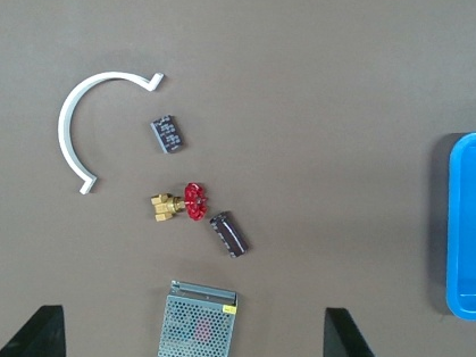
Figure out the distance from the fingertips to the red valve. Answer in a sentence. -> Right now, the red valve is 16.9 inches from the gripper tips.
